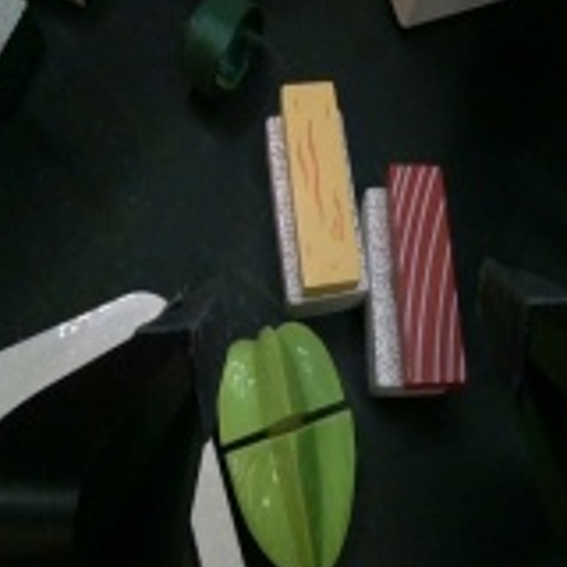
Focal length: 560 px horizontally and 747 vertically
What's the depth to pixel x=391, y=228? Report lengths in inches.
About 9.7 in

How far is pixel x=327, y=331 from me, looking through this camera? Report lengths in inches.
About 10.3 in

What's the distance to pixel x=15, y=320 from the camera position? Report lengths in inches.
About 10.1 in

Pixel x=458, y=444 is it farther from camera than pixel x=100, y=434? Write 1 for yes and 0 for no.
1

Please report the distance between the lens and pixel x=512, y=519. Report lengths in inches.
About 9.7 in

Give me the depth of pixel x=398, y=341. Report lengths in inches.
About 9.4 in

